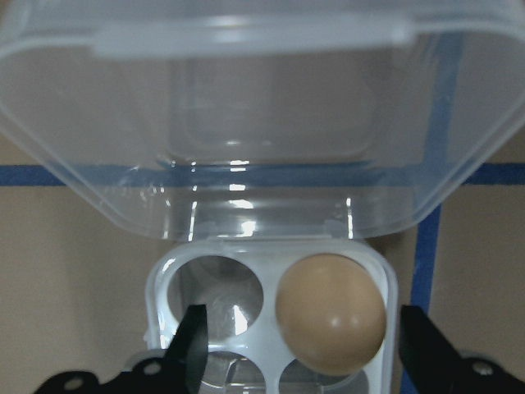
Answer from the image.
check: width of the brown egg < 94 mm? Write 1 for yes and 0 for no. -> 1
